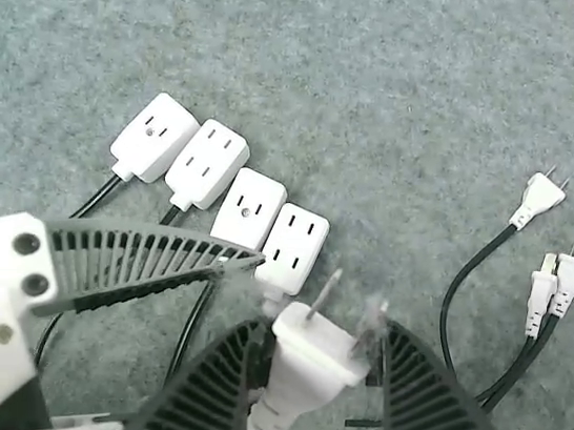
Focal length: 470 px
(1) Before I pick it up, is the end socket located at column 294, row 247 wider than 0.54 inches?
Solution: Yes
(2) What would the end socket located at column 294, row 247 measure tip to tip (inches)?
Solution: 2 inches
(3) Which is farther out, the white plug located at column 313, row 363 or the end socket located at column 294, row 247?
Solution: The end socket
